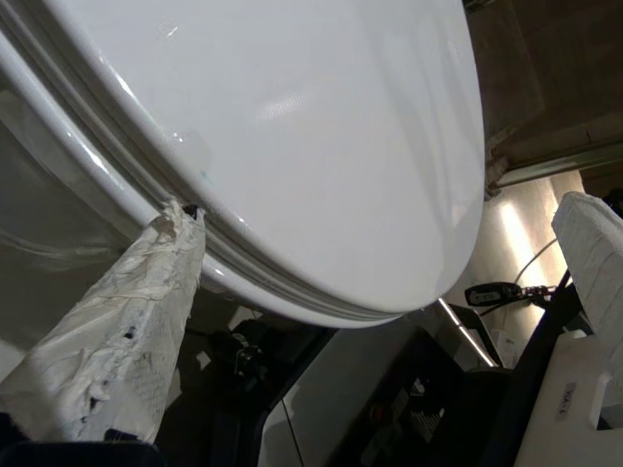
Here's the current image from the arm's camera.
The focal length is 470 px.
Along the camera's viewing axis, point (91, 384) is 7.8 cm out.
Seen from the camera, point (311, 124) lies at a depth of 26.9 cm.
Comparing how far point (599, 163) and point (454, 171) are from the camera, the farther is point (599, 163).
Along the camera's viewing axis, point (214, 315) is 70.9 cm out.
